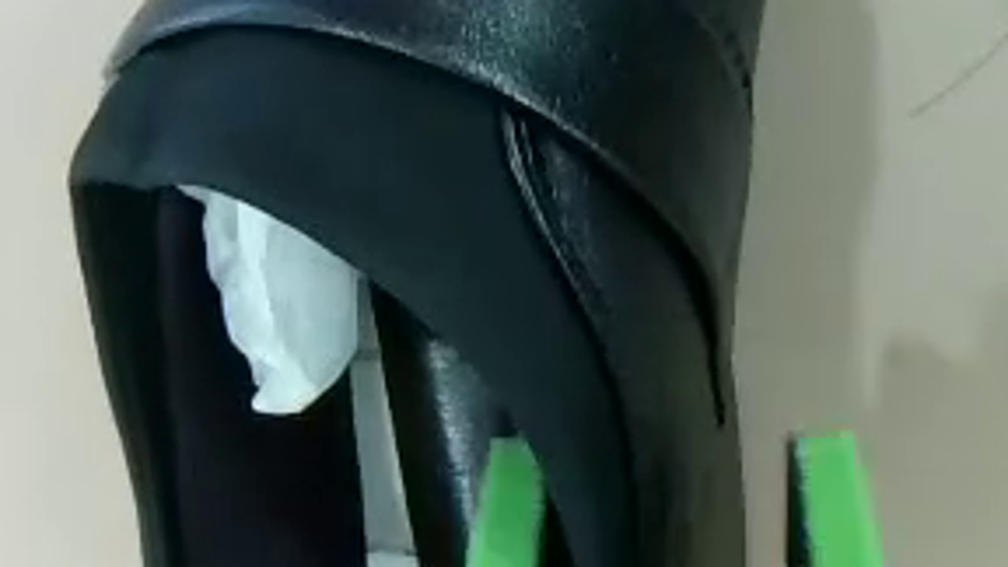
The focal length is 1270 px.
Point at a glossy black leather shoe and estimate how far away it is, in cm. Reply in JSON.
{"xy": [453, 26], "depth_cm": 11.6}
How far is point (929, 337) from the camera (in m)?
0.20
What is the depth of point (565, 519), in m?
0.12
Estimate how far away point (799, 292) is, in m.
0.20
